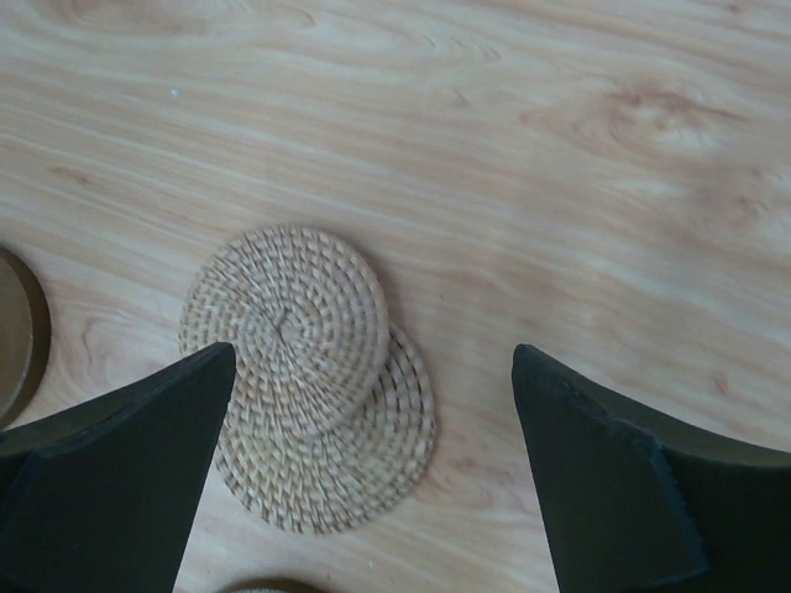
Input: What's the along-axis gap between the gripper tips and the brown coaster located at (26, 332)? (in mm)
Output: ~57mm
Input: Report the distance the tan woven coaster located at (287, 293) lies ahead of the fingertips along the gripper's heading. (in mm)
Output: ~63mm
Input: Operator question: is the tan woven coaster located at (287, 293) to the gripper's left in this view? Reply YES or NO.
Output: YES
Input: State whether the brown coaster located at (26, 332) appears left or right of the gripper.
Output: Left
